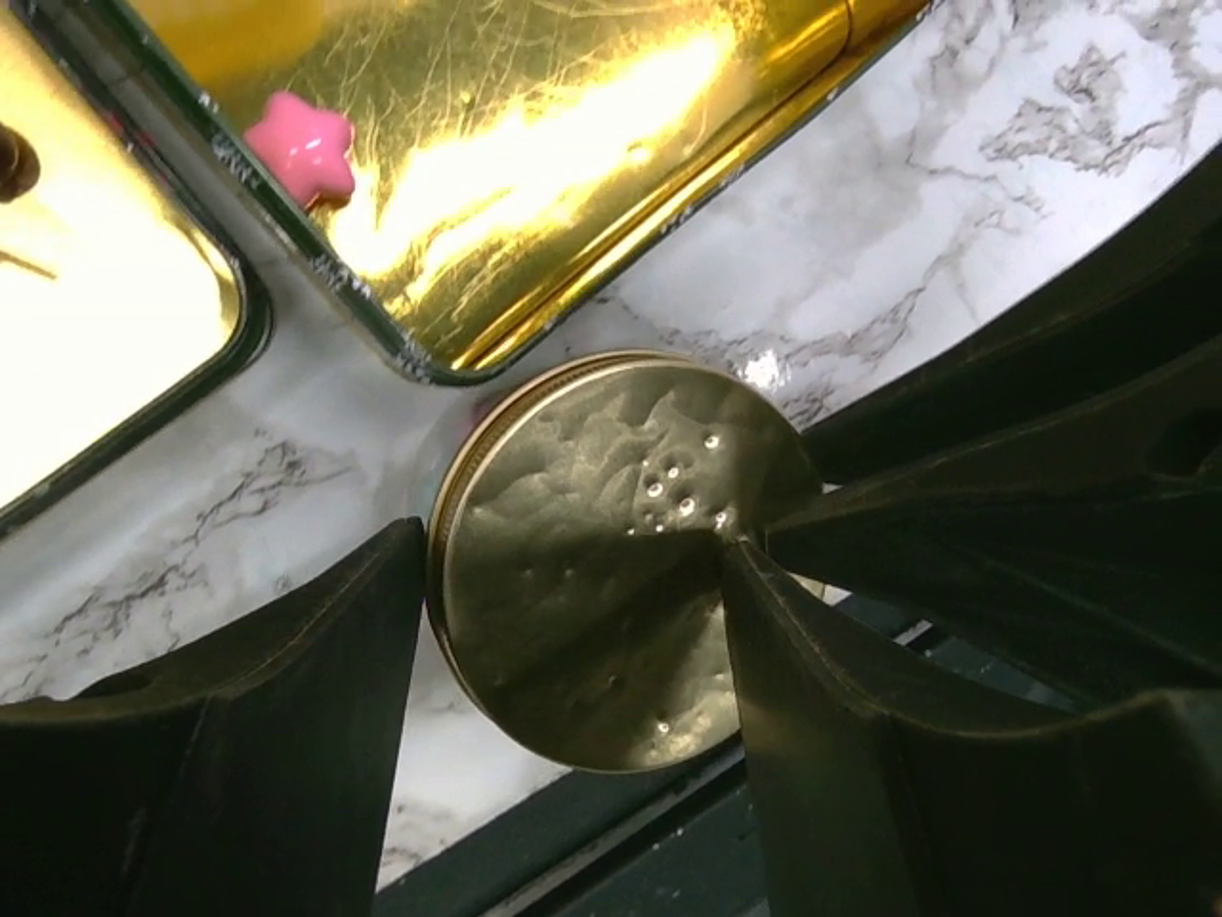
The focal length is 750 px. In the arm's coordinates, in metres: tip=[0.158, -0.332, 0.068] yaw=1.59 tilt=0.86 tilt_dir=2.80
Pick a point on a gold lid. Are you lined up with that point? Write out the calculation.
Gold lid: pixel (592, 501)
Where the gripper would land if it went straight down: (584, 561)
Gap right in the image ≈ -0.002 m
Gap up in the image ≈ 0.014 m
Image right, in the arm's axes = (cos(yaw), sin(yaw)) = (cos(1.59), sin(1.59)) = (-0.019, 1.000)
Image up, in the arm's axes = (-sin(yaw), cos(yaw)) = (-1.000, -0.019)
Move = gap right * image right + gap up * image up = -0.002 * (-0.019, 1.000) + 0.014 * (-1.000, -0.019) = (-0.014, -0.002) m
Target = tip + move = (0.158, -0.332) + (-0.014, -0.002) = (0.144, -0.334) m
Distance to move = sqrt((-0.014)^2 + (-0.002)^2) = 0.014 m
Lined up (within 0.02 m)? 0.014 < 0.02, so yes
